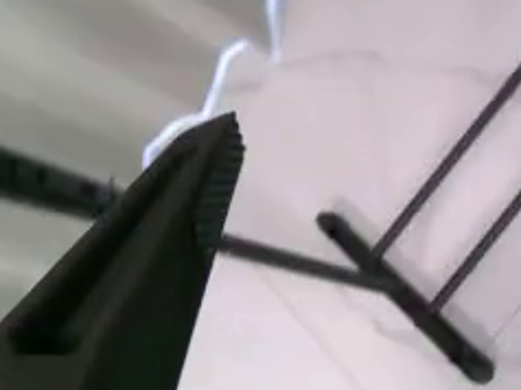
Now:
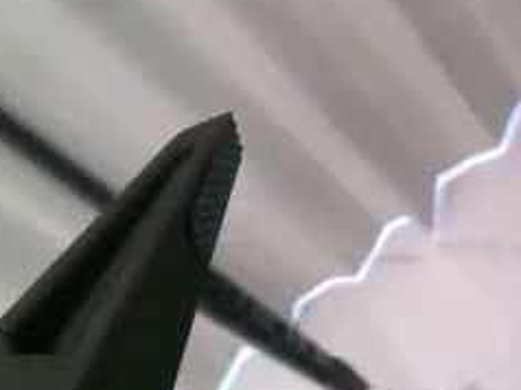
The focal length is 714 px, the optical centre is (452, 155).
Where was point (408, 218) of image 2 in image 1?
[244, 42]
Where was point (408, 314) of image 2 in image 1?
[263, 142]
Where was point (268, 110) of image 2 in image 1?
out of view
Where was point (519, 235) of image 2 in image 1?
[363, 40]
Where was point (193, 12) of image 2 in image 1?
out of view
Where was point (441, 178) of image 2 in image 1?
out of view
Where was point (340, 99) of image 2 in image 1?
out of view
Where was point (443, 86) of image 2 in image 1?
out of view
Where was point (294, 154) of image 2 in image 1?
out of view
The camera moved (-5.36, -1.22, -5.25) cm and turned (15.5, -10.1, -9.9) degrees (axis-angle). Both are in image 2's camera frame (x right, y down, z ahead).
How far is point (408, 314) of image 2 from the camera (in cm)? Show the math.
Match in image 1: (263, 142)
Lens distortion: small
Without the rotation = (263, 142) rotated by (-15.5, 10.1, 9.9) degrees = (378, 314)
Parallax in x = 378 - 408 = -30 px
Pixels from centre = 378 - 452 = -74 px
Depth = (focal length * move right - pixels from centre * move ahead) / parallax = (714 * (-5.36) - (-74) * (-5.25)) / (-30) = (-3827.04 - 388.5) / (-30) = -4215.54 / (-30) = 140.5 cm
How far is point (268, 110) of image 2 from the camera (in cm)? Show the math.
Match in image 1: out of view, so can't triangulate
Depth by eye: about 125.7 cm
